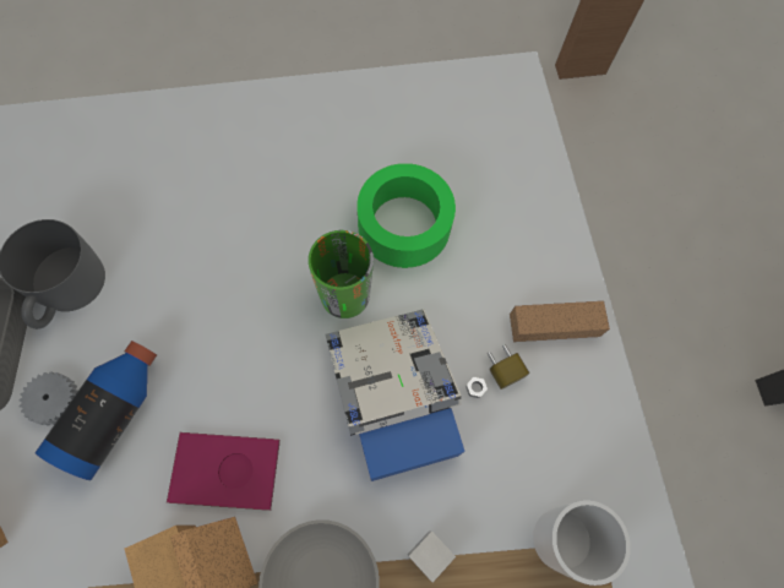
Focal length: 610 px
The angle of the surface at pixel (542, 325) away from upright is 90°.
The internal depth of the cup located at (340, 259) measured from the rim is 0.097 m.
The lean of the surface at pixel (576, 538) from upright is 90°.
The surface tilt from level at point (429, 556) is 0°.
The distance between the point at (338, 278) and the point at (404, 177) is 0.139 m.
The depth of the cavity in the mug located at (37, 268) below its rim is 0.061 m.
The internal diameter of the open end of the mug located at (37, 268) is 0.081 m.
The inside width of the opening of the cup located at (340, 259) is 0.059 m.
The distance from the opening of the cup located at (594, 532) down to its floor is 0.082 m.
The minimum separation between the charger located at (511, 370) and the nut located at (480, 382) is 0.012 m.
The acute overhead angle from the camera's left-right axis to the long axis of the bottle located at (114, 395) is 63°.
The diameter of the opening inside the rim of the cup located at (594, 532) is 0.061 m.
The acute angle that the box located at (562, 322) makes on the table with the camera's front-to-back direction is 82°.
